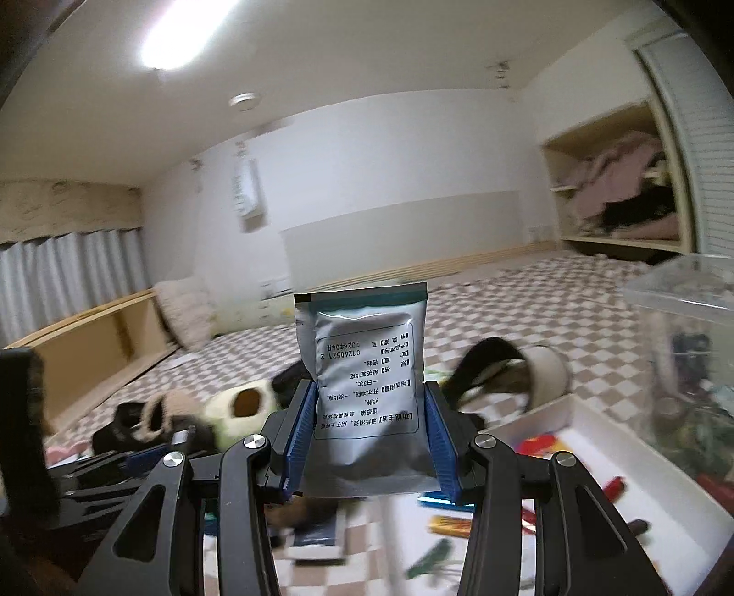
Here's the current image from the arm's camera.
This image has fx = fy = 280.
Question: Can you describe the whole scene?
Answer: A black and blue gripper holds a silver-grey sachet with printed text in an indoor room. Behind it is a brown and white checkered surface with assorted items, a white tray of small colourful objects and a clear plastic container. White walls, a grey curtain and a shelf piled with fabric are in the background.

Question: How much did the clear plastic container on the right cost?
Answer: Can't tell from the photo

Question: Measure how far the spot at <479, 472> and the silver-grey foil sachet located at <365, 390> are from each other. No need to be exact.
Answer: 6 cm

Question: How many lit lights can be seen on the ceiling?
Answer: One

Question: Estimate how far from the lens the silver-grey foil sachet located at <365, 390> is. No need to be exact.
Answer: 11 cm

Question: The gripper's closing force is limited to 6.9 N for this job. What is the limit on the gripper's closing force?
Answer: The closing force is limited to 6.9 N.

Question: What's the depth of the spot at <457, 552> in this frame? No need to be exact.
Answer: 18 cm

